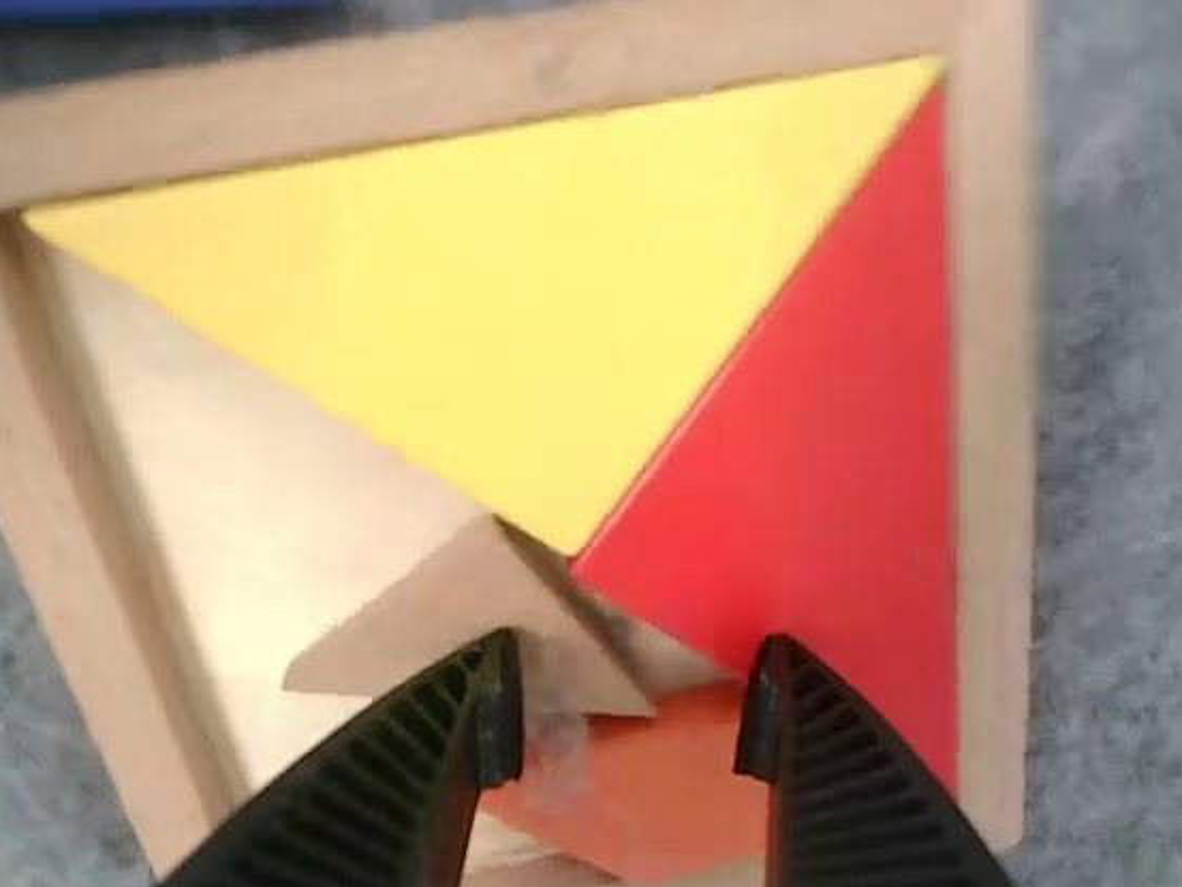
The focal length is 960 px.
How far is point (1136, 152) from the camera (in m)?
0.122
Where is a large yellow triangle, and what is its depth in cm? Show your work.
Pixel: (518, 300)
Edge pixels: (480, 134), (550, 544)
Size in pixels = √((550 − 480)² + (544 − 134)²) = 416 px
Physical size ≈ 4.7 cm
Depth = focal length × physical size / size in pixels = 960 × 4.7 / 416 = 10.8 cm
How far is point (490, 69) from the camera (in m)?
0.101
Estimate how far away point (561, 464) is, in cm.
11.5
